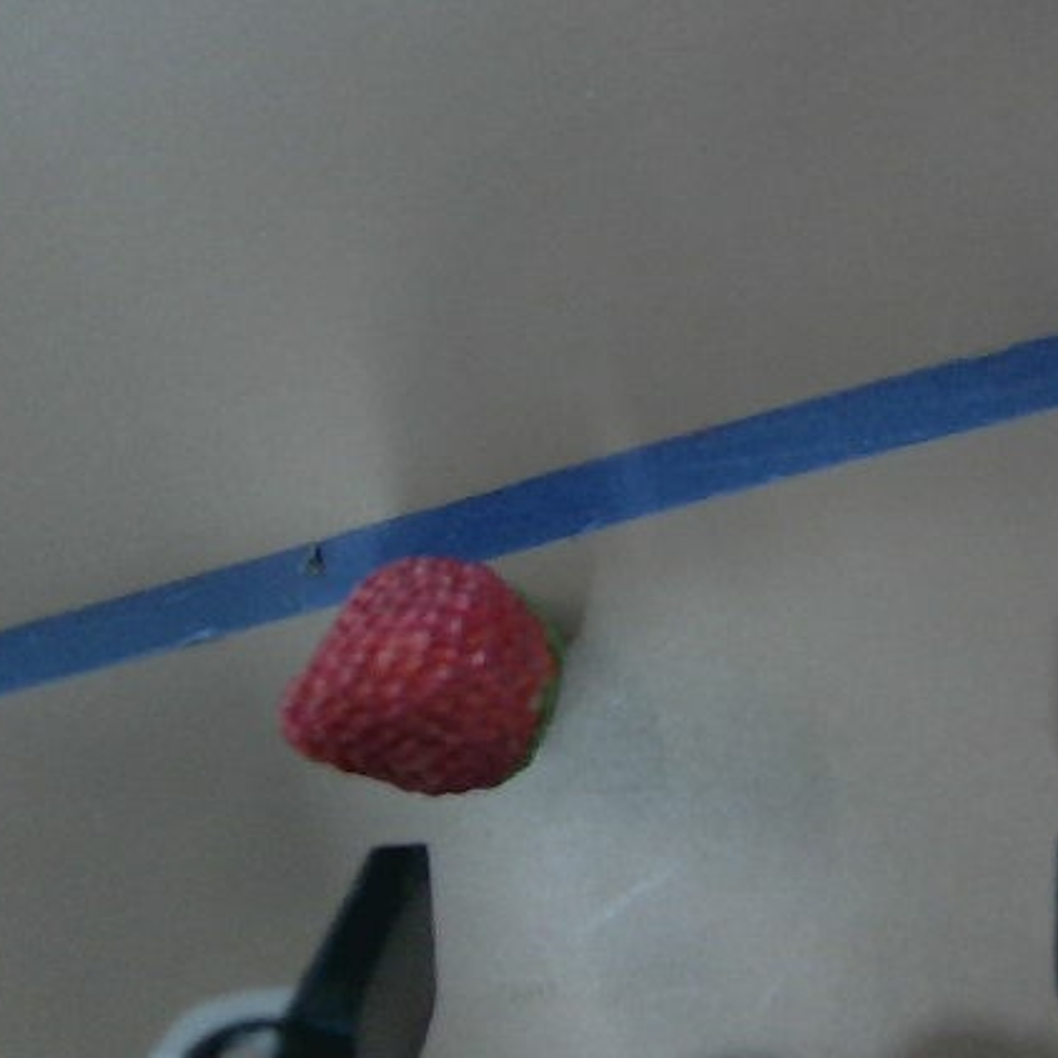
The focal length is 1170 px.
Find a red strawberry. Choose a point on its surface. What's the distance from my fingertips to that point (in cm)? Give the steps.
Where the fingertips would meet: pixel (739, 879), depth: about 16.0 cm
Red strawberry: pixel (427, 693), depth: about 15.4 cm
Forward = object depth - fingertip depth = 15.4 - 16.0 = -0.6 cm
Right of the fingertips: about -4.2 cm
Down from the fingertips: about -2.7 cm
Straight-line distance = sqrt(forward^2 + right^2 + down^2) = sqrt((-0.6)^2 + (-4.2)^2 + (-2.7)^2) = 5.0 cm
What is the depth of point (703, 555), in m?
0.167
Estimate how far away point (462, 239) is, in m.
0.162
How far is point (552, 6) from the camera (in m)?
0.155
